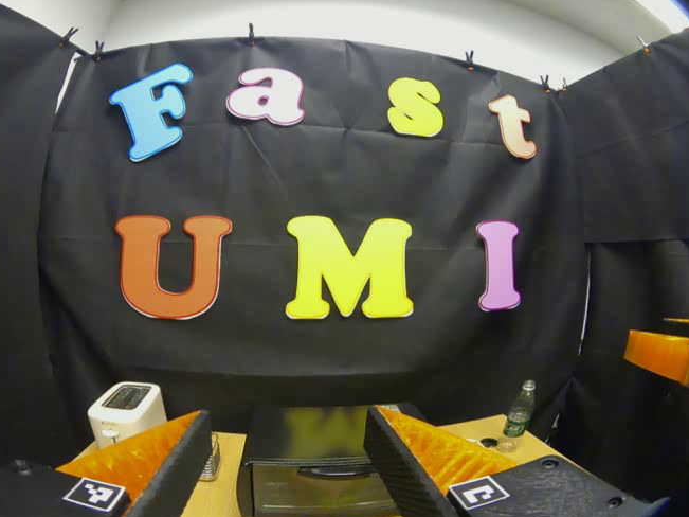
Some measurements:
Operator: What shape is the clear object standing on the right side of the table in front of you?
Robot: A tall, narrow bottle shape
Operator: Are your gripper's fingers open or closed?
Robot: Open, with a wide gap
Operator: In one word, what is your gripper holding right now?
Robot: Nothing
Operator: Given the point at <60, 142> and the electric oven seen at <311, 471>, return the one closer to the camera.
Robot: The electric oven seen at <311, 471> is the nearer one.
